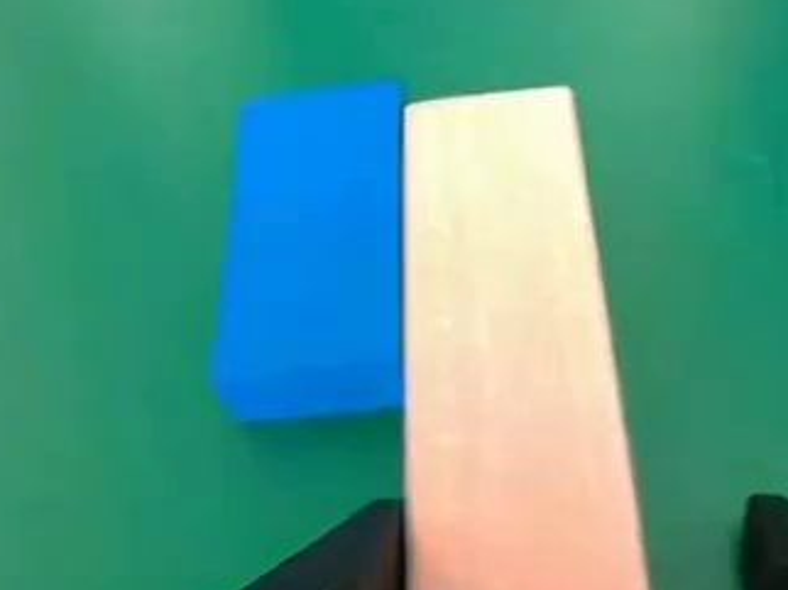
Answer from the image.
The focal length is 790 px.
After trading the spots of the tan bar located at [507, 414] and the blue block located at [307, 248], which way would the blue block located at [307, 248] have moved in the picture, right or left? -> right
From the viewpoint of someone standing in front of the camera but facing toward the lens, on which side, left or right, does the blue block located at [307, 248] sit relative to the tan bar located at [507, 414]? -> right
